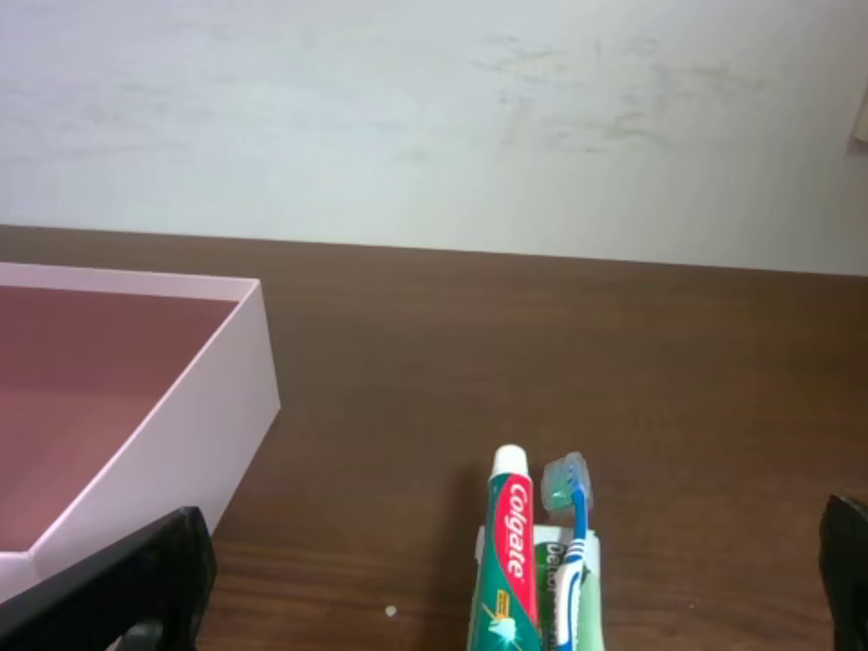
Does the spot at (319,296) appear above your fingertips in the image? yes
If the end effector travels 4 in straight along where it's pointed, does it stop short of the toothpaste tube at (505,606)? no
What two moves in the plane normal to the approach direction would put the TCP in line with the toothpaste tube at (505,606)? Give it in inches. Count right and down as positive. 0.2, 4.5
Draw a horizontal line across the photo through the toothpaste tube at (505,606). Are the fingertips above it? yes
